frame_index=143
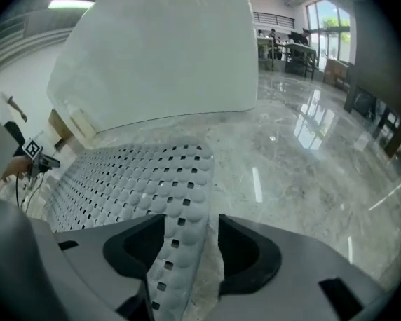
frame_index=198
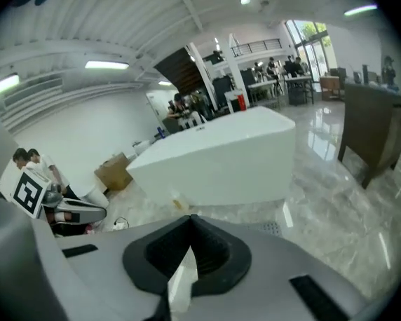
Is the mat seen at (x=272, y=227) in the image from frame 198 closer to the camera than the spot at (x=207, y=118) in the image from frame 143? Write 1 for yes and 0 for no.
0
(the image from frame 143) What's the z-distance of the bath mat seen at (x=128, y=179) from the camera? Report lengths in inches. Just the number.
7.6
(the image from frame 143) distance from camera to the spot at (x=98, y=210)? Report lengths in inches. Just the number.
5.7
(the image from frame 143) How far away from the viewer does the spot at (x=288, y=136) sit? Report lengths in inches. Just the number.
8.5
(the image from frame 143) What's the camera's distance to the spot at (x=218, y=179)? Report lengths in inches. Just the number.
6.7
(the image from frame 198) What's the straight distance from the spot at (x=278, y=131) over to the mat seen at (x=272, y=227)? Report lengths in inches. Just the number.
19.2
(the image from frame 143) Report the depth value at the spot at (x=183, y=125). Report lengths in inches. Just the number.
12.6
